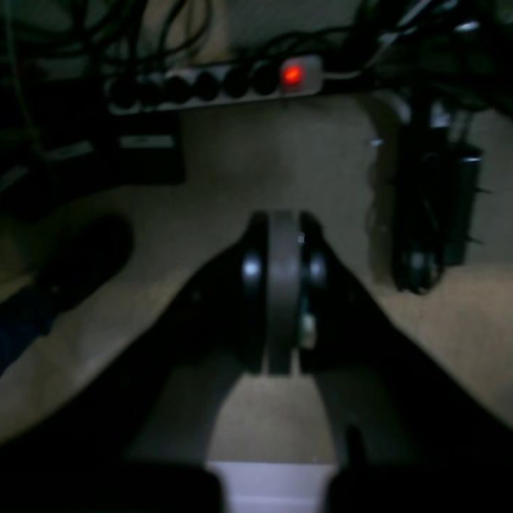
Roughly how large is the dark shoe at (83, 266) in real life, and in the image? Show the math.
Physical span ~ 16.5 cm
Edges: (52, 298), (127, 223)
Span in pixels = sqrt((127 - 52)**2 + (298 - 223)**2) = 106 px
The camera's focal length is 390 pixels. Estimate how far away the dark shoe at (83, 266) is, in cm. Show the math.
Distance = focal length * physical span / span in pixels = 390 * 16.5 / 106 = 60.7 cm
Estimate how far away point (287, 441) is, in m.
0.83
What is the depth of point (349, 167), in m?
0.60
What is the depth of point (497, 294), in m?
0.69
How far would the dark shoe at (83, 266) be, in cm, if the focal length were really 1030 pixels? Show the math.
Distance = focal length * physical span / span in pixels = 1030 * 16.5 / 106 = 160.3 cm
